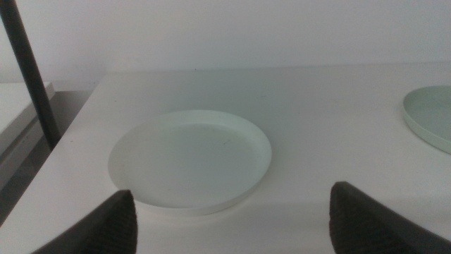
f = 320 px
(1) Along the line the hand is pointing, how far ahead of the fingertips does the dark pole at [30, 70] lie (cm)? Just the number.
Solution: 30.4
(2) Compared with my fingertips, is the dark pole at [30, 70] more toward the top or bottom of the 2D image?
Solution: top
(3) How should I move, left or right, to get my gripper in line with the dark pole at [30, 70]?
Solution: left
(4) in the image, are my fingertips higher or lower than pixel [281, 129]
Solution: lower
